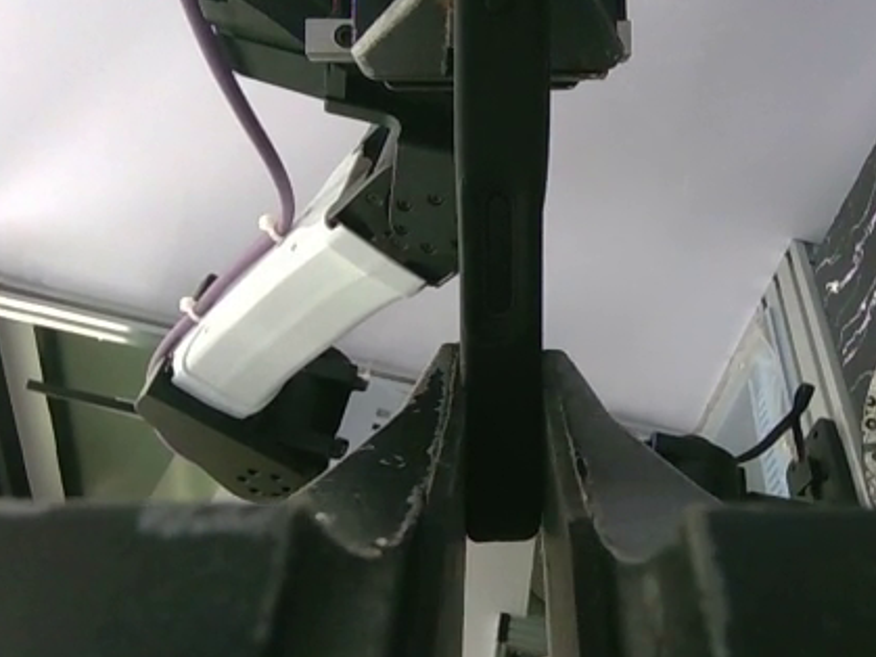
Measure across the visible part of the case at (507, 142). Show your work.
Real size ≈ 1.2 cm
Opposite edges: (456, 142), (546, 142)
Size in the image = 546 - 456 = 90 px
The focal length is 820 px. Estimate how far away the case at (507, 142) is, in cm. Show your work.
Distance from the camera = focal length × real size / size in the image = 820 × 1.2 / 90 = 10.9 cm
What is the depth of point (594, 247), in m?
0.806
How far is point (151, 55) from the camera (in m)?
0.722
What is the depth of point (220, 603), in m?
0.033
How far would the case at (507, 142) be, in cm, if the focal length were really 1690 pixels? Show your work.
Distance from the camera = focal length × real size / size in the image = 1690 × 1.2 / 90 = 22.5 cm
